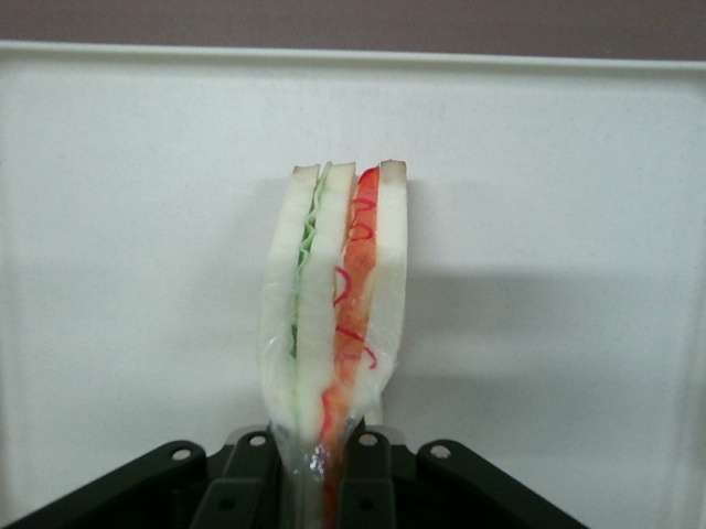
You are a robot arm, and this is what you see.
Along the viewing direction, how far away is the surface at [630, 435]?
approximately 8.7 in
Estimate depth: the surface at [364, 168].
approximately 8.0 in
How far away does the sandwich seen at [333, 320] sit from the point where this was shot?
approximately 5.2 in
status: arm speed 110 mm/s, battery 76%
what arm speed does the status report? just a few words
110 mm/s
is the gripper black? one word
Yes
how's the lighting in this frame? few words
Dim, with soft shadows
how far apart the surface at [434, 219] and the surface at [499, 175]
approximately 1.4 in
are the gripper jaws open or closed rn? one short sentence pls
The gripper is closed on the item between its jaws.
